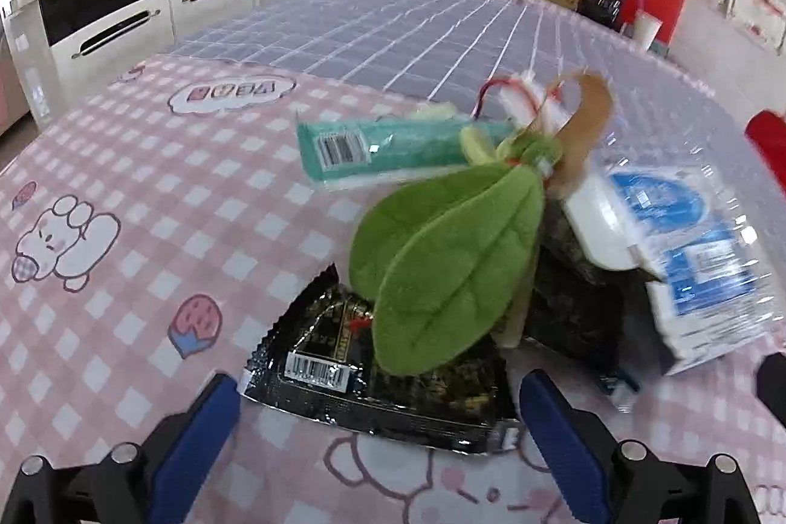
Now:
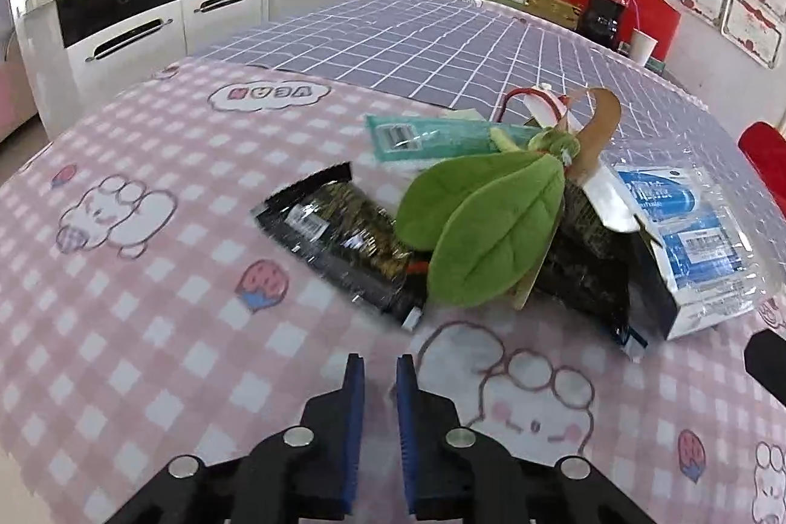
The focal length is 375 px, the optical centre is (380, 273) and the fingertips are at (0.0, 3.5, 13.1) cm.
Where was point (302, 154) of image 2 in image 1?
[254, 163]
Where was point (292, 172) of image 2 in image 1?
[241, 185]
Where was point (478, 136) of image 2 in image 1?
[447, 138]
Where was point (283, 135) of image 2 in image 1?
[237, 141]
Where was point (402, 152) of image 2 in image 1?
[346, 168]
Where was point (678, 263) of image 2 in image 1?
[682, 284]
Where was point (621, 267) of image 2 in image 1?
[614, 294]
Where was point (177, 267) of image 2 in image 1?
[115, 303]
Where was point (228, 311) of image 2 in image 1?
[160, 355]
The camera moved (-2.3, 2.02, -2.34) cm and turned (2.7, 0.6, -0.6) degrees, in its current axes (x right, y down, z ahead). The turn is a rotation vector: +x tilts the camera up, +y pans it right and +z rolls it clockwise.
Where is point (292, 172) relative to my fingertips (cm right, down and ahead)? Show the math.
Same point in image 1: (241, 185)
Lens distortion: too large to triangulate
Depth ≈ 20.2 cm
Right of the camera ≈ -4.9 cm
Down from the camera ≈ -5.7 cm
Offset = (right, down, depth) − fingertips = (-4.9, -5.7, 20.2) − (0.0, 3.5, 13.1) = (-4.9, -9.2, 7.1) cm
Between the fingers? no
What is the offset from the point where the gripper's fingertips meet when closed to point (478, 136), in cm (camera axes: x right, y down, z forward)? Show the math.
Same point in image 1: (447, 138)
Lens distortion: too large to triangulate
Depth ≈ 16.9 cm
Right of the camera ≈ 4.8 cm
Down from the camera ≈ -6.6 cm
Offset = (right, down, depth) − fingertips = (4.8, -6.6, 16.9) − (0.0, 3.5, 13.1) = (4.8, -10.1, 3.8) cm
Between the fingers? no
